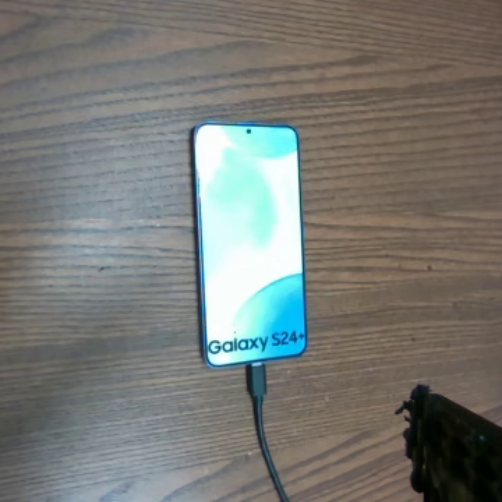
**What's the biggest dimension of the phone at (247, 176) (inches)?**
6.2 inches

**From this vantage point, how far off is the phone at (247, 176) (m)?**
0.296 meters

